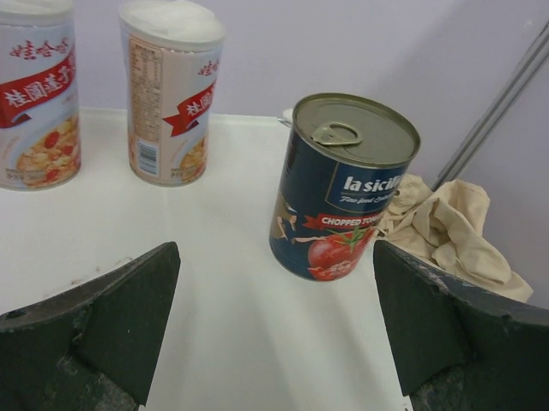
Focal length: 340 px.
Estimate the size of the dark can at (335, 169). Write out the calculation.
Real size ≈ 12.6 cm
Edge pixels: (284, 266), (371, 101)
Size in pixels = √((371 − 284)² + (266 − 101)²) = 187 px
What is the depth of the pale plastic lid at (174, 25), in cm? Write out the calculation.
Real size ≈ 6.4 cm
Edge pixels: (123, 25), (223, 25)
Size in pixels = 223 − 123 = 100 px
Depth = focal length × real size ÷ size in pixels = 340 × 6.4 ÷ 100 = 21.8 cm
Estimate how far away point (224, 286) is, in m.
0.219
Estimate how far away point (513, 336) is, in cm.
6.0
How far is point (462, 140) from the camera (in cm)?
81.4
